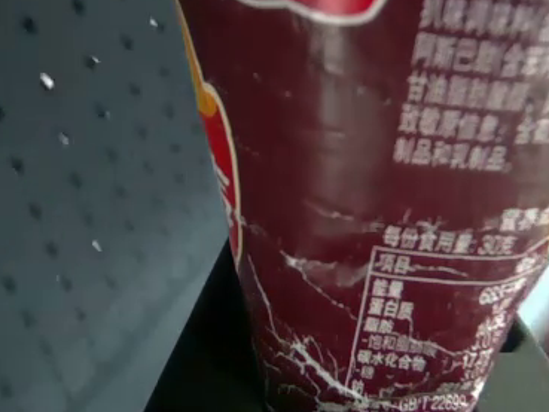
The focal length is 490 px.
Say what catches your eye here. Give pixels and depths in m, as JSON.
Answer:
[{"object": "can", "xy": [403, 177], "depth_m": 0.048}]

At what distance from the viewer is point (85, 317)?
26.7 cm

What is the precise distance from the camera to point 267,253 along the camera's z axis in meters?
0.060

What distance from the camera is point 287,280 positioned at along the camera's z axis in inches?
2.38

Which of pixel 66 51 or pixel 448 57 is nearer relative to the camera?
pixel 448 57

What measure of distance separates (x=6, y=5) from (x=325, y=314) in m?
0.177

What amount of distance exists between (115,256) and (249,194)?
0.239 metres

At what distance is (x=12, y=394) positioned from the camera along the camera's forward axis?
0.231m

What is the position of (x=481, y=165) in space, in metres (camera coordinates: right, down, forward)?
(0.020, -0.004, 0.046)

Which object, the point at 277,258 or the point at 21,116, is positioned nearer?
the point at 277,258

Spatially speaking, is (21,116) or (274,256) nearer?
(274,256)

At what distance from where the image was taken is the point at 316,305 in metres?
0.060

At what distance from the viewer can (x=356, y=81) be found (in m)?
0.045

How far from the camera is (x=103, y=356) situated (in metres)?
0.292

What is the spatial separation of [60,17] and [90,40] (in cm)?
1.9

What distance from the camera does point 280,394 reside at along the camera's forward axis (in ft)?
0.235

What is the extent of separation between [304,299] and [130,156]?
22.6 cm

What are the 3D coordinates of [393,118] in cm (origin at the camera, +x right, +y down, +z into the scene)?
(1.1, -0.8, 4.6)
